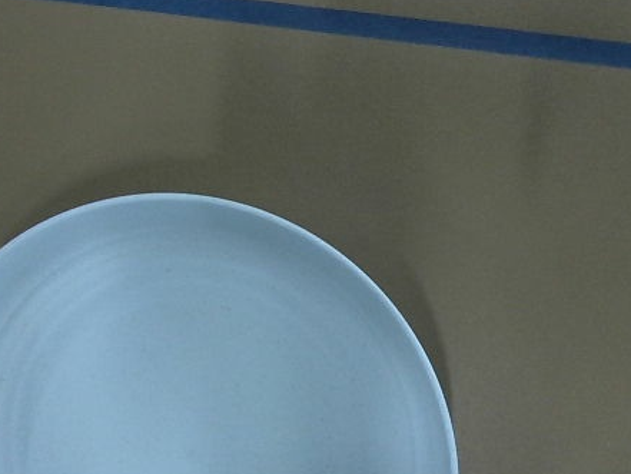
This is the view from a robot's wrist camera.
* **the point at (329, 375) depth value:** 0.282 meters
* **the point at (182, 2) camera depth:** 0.277 meters
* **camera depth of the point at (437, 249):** 0.276 meters
